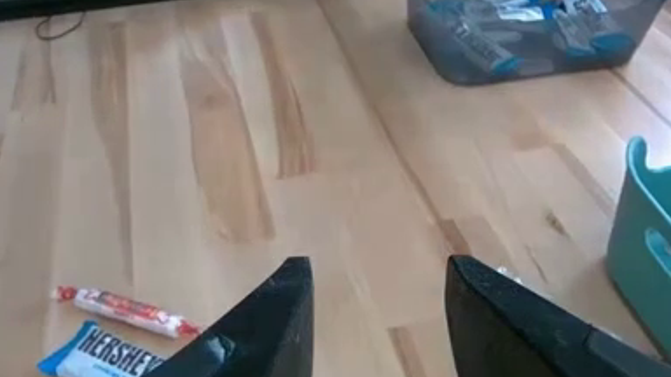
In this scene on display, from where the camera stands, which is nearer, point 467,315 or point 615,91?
point 467,315

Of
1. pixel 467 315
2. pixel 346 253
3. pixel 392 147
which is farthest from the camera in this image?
pixel 392 147

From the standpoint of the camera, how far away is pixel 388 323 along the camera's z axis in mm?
308

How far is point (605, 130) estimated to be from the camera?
424 millimetres

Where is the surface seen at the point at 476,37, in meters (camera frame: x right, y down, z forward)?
(0.109, -0.117, 0.441)

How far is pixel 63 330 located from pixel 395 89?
0.960 feet

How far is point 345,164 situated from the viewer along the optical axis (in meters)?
0.397

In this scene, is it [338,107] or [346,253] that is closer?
[346,253]

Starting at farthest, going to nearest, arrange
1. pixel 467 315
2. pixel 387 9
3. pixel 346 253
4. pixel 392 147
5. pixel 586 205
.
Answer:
1. pixel 387 9
2. pixel 392 147
3. pixel 586 205
4. pixel 346 253
5. pixel 467 315

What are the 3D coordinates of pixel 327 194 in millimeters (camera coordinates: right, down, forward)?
(-5, 4, 378)

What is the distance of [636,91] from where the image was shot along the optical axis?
45.8cm

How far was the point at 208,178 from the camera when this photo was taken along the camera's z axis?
15.25 inches

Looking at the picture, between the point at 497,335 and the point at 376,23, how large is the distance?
0.486 m

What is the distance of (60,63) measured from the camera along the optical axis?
1.597 ft

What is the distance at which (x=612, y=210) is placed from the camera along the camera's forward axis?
367mm

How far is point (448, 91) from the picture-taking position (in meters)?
0.457

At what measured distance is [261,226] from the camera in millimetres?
358

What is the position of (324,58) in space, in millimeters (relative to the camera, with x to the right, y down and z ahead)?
(-10, -112, 493)

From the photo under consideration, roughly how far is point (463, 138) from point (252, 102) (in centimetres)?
16.5

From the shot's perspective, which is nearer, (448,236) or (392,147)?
(448,236)

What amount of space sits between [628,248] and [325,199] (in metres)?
0.179

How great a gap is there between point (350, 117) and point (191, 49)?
0.554 feet

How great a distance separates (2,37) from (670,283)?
558 mm
